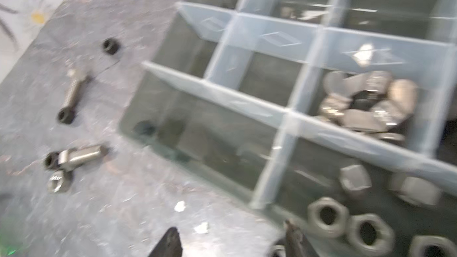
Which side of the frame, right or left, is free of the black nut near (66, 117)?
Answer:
right
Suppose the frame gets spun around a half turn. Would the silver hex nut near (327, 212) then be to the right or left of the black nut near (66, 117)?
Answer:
left
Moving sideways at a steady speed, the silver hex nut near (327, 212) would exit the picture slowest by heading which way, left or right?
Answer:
left
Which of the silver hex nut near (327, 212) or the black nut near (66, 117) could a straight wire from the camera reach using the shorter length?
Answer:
the silver hex nut
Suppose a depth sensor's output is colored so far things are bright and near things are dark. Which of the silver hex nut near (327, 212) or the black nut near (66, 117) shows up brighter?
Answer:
the black nut
